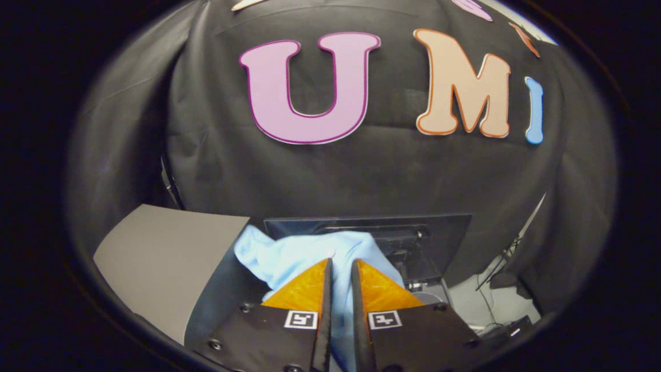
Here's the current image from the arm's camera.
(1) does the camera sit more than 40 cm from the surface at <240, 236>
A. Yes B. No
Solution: B. No
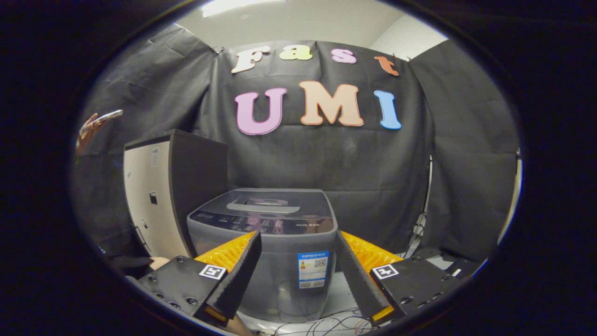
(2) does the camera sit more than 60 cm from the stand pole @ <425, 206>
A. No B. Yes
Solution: B. Yes
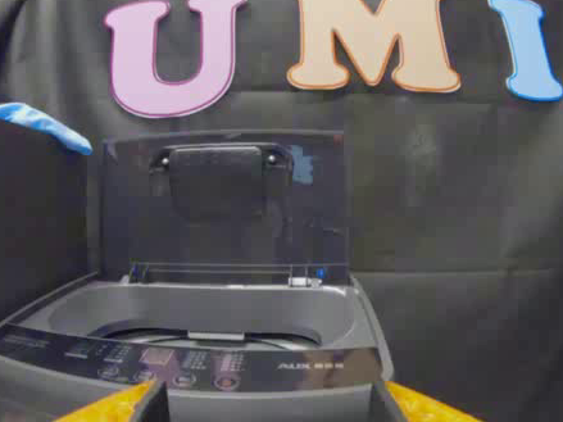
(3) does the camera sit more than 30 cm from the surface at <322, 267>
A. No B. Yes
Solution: B. Yes
